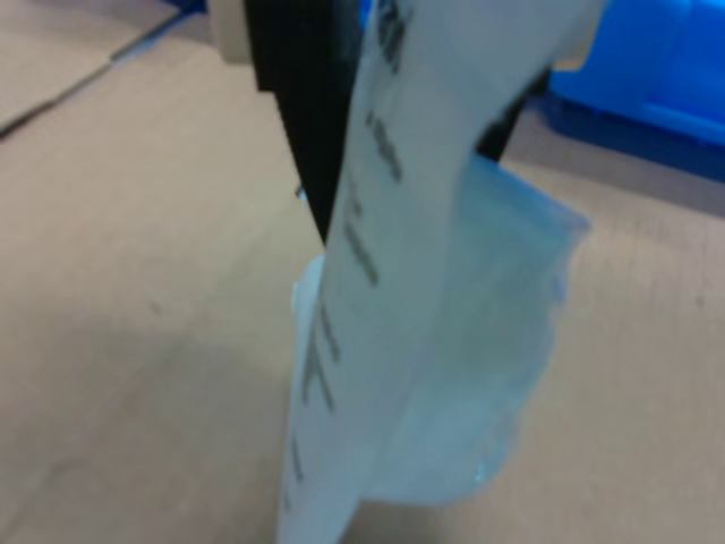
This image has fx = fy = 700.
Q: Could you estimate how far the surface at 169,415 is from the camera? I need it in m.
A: 0.143m
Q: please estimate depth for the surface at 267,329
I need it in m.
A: 0.162m
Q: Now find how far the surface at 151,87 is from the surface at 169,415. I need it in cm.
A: 12.1cm
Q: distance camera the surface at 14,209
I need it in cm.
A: 17.7cm
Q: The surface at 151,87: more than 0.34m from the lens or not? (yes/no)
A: No
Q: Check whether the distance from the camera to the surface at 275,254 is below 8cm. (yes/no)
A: No
